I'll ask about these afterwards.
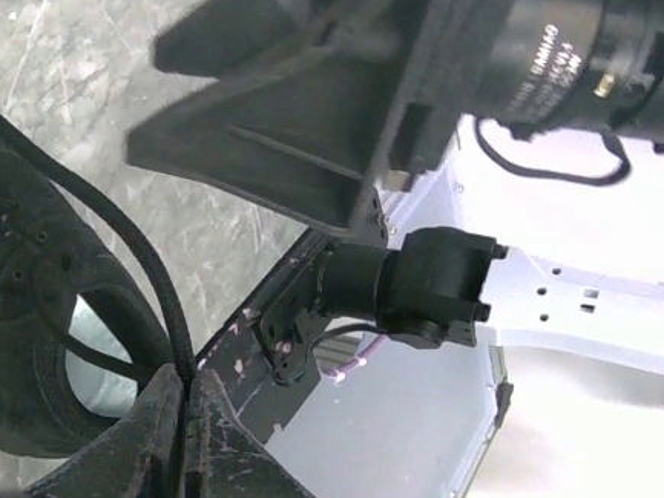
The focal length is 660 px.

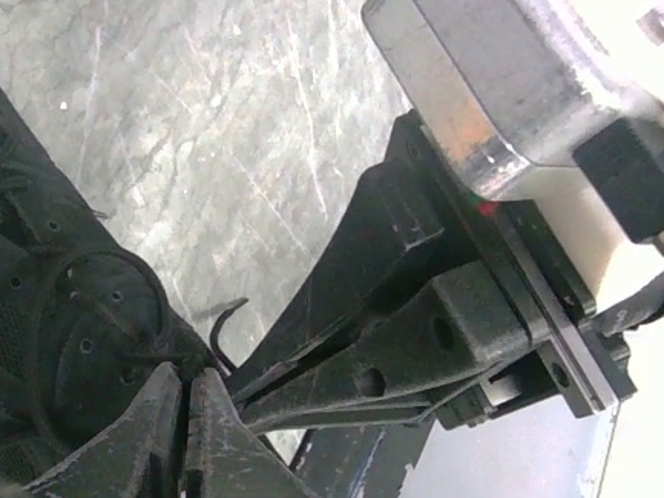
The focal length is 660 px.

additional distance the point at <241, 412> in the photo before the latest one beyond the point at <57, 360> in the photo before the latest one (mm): 253
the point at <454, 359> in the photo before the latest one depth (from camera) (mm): 877
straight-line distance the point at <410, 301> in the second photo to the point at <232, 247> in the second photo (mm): 236
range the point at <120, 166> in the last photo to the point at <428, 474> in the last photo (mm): 367
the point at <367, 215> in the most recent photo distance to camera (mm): 162
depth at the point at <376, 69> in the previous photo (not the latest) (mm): 191
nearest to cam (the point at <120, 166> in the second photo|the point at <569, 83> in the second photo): point at <569, 83> in the second photo
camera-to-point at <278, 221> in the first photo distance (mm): 534
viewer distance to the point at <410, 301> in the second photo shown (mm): 159
